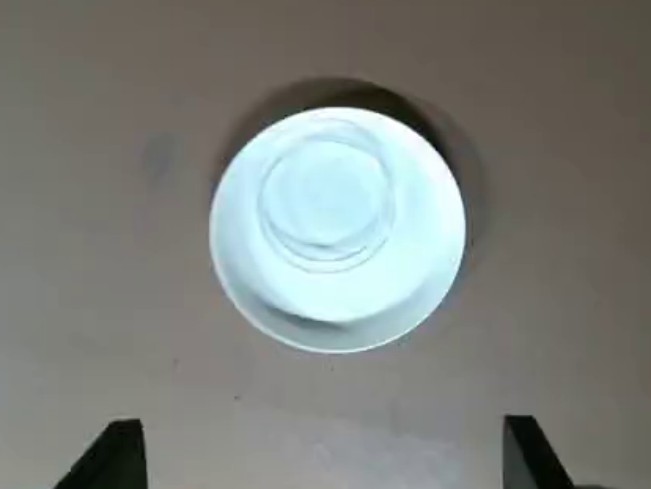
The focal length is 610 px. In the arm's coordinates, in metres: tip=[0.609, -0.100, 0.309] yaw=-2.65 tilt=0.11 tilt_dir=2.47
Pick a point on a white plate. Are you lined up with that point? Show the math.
White plate: pixel (337, 214)
Going straight down, the gripper lands at: (333, 197)
Error right in the image: about 0.003 m
Error up in the image: about -0.013 m
Image right, in the arm's axes = (cos(yaw), sin(yaw)) = (cos(-2.65), sin(-2.65)) = (-0.882, -0.472)
Image up, in the arm's axes = (-sin(yaw), cos(yaw)) = (0.472, -0.882)
Move = error right * image right + error up * image up = 0.003 * (-0.882, -0.472) + (-0.013) * (0.472, -0.882) = (-0.009, 0.010) m
Goal = tip + move = (0.609, -0.100) + (-0.009, 0.010) = (0.600, -0.090) m
Length of the move = sqrt((-0.009)^2 + 0.010^2) = 0.013 m
Lined up (within 0.02 m)? 0.013 < 0.02, so yes
